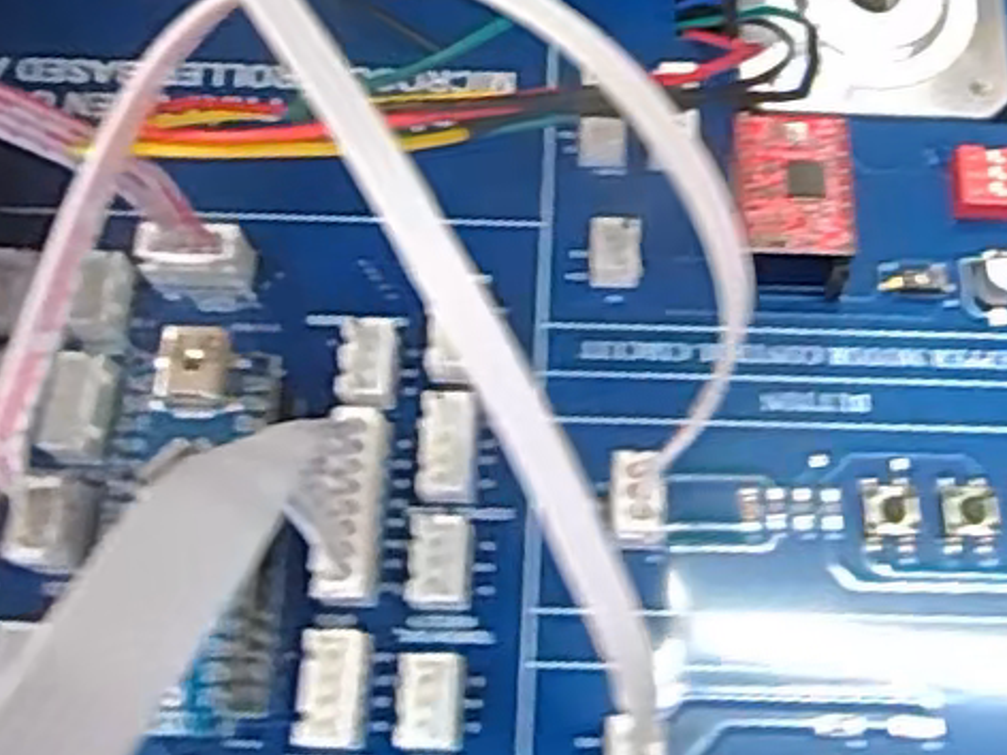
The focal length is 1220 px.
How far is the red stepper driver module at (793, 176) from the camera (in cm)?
17.0
